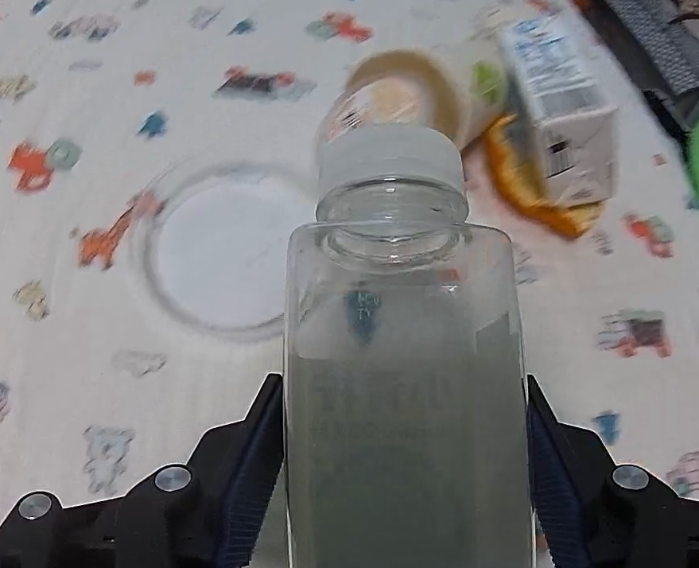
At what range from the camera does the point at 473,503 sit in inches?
3.55

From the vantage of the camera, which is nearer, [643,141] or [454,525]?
[454,525]

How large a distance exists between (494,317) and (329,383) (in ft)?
0.133

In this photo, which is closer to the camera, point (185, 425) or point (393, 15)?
point (185, 425)

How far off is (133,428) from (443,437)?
0.436 feet

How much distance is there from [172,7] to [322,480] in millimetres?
339

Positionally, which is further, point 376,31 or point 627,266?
point 376,31

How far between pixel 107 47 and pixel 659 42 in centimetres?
112.9

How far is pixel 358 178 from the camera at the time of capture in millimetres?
114

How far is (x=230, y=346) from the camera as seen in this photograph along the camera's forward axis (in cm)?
19.8

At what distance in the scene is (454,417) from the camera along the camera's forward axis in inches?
3.83

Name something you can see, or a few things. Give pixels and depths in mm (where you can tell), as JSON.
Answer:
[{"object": "milk carton", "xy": [557, 103], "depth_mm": 209}, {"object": "clear round lid", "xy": [223, 254]}, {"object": "worktop", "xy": [0, 103], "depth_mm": 236}, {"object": "tipped cup", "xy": [406, 94], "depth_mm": 207}]

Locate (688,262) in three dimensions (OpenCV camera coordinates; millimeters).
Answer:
(227, -13, 272)

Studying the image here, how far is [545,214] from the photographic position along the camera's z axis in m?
0.246

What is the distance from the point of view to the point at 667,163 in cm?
31.4

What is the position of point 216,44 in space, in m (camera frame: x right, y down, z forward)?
(-0.090, -0.154, 0.285)

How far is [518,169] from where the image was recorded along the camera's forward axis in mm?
246

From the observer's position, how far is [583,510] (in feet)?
0.228
